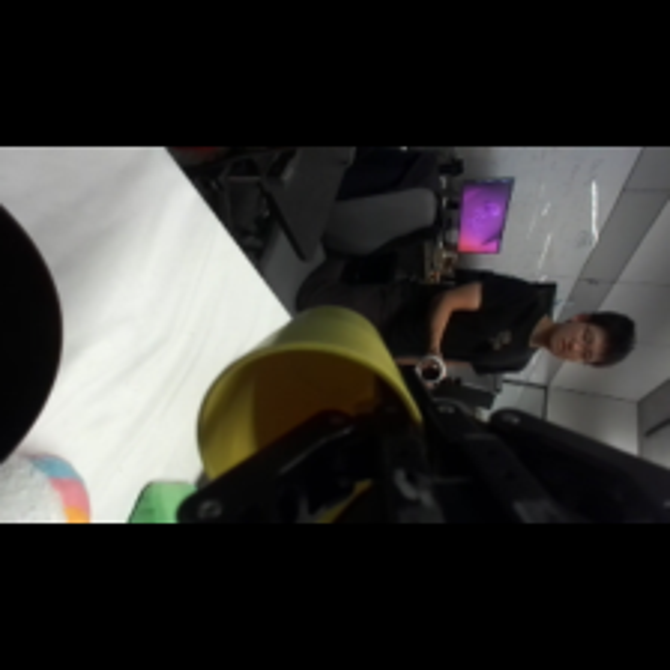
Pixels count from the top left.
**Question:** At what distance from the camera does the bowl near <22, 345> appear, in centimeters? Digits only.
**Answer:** 20.3

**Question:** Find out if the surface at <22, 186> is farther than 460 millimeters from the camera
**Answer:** No

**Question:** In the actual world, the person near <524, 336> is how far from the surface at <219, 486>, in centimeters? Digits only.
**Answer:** 177.6

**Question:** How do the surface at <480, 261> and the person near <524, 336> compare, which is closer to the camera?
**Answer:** person near <524, 336>

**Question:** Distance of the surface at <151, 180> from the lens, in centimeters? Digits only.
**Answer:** 32.2

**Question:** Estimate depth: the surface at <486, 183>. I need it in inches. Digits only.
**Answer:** 108.2

